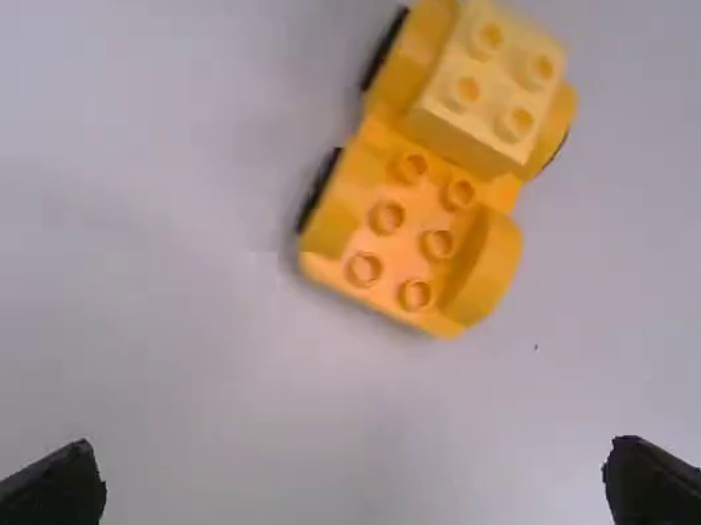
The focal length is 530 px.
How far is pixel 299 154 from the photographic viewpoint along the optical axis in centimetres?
16.2

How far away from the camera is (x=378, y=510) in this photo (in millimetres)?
156

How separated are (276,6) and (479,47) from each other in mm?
69

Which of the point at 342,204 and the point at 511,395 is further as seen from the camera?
the point at 511,395

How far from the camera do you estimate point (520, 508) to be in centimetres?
16.7

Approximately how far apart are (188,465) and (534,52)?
146 millimetres

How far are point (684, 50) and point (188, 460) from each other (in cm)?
23.2

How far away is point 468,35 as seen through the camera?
13.5 cm

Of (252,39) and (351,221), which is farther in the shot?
(252,39)

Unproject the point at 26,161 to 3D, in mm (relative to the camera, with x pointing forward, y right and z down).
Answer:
(143, -88, -28)

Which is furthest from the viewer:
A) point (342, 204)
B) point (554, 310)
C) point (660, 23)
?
point (660, 23)

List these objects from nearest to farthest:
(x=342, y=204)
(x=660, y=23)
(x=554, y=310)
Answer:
(x=342, y=204) < (x=554, y=310) < (x=660, y=23)

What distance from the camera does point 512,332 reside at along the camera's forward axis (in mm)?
173

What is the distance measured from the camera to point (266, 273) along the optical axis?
0.510 ft

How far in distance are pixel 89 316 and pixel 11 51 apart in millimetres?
76

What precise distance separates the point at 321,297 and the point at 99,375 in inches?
2.56

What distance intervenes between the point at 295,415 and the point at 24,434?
72mm

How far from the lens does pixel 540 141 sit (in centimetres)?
14.9

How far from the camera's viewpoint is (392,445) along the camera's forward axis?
0.522 feet

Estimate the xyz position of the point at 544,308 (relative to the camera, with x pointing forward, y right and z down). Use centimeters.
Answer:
(17.7, 6.6, 1.6)

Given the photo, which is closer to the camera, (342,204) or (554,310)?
(342,204)

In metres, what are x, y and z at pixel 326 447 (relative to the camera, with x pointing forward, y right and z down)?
(0.154, -0.007, 0.055)

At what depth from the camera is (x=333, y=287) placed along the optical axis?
0.144 meters
